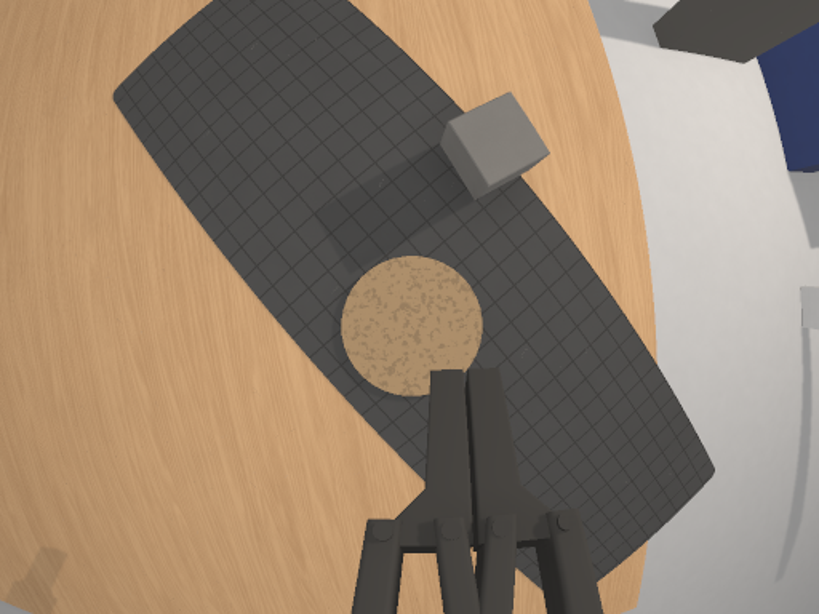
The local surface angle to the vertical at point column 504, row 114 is 90 deg.
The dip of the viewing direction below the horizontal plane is 86 deg.
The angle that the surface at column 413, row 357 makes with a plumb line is 90 deg.
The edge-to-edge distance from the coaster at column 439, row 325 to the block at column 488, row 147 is 0.052m.
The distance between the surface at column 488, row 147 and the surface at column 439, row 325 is 0.126m.
